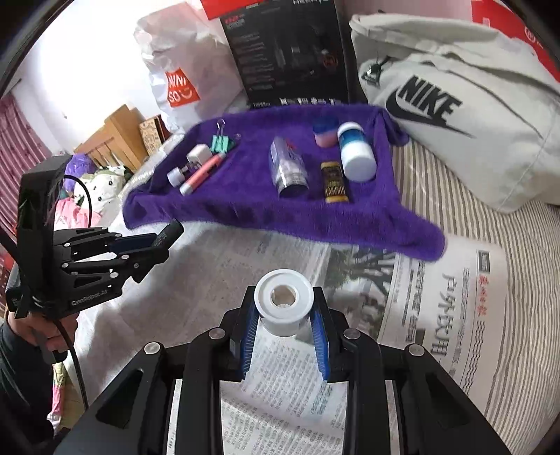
- The spot at (357, 242) or the spot at (350, 96), farther from camera?
A: the spot at (357, 242)
B: the spot at (350, 96)
- B
- I'd like the distance from the camera to the spot at (155, 147).
A: 14in
B: 4in
C: 28in
D: 7in
- C
- Checking: how far is the spot at (445, 160) from my camera right now?
A: 4in
B: 15in
C: 8in
D: 27in
- C
- Estimate the distance between the camera and the spot at (358, 289).
A: 3in
B: 6in
- B
- the depth at the spot at (356, 185)?
A: 4in
B: 8in
- B
- So is the spot at (194, 95) further from the camera than 30in, would you say?
A: No
B: Yes
- A
- Please estimate how far the spot at (445, 160) lies from the spot at (358, 289).
A: 4in
B: 8in
- B
